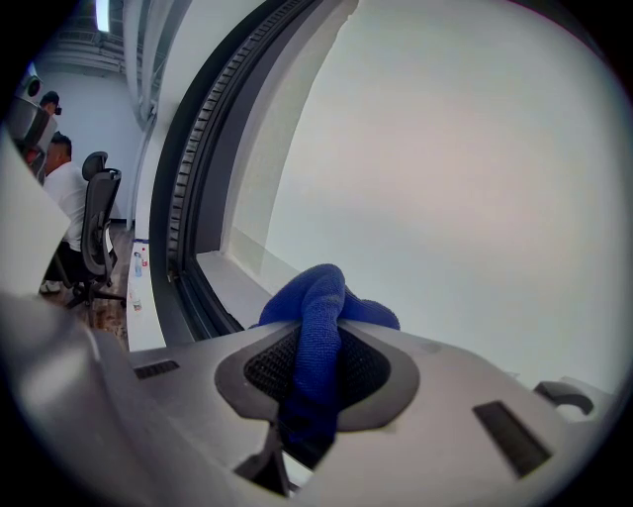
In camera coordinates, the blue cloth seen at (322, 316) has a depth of 9.4 cm.
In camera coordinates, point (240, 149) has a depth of 16.9 cm.
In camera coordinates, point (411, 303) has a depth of 9.2 cm.
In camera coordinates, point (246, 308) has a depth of 13.5 cm.
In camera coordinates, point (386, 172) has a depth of 9.7 cm.
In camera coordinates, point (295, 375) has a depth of 8.0 cm.
